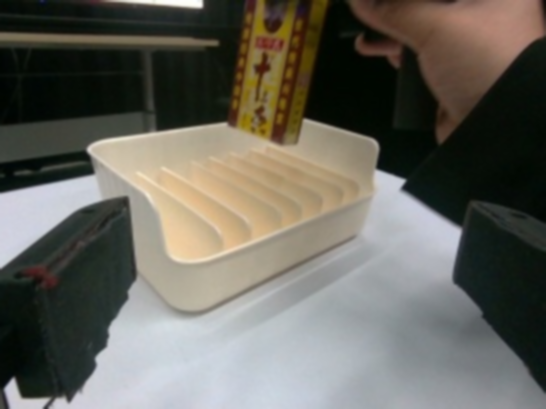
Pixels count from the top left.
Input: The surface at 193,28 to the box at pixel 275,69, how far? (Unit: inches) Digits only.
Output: 46.3
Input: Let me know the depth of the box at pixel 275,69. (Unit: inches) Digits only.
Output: 10.8
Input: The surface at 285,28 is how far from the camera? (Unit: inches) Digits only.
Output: 10.4
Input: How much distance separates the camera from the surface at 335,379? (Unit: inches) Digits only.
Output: 8.6
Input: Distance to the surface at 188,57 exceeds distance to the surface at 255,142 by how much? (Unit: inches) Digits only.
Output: 76.6
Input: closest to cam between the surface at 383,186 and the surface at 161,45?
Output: surface at 383,186
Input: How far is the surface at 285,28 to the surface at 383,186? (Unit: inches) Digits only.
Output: 11.7
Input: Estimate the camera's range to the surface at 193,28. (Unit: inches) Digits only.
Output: 50.8
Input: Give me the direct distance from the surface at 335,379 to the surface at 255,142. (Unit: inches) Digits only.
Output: 10.2
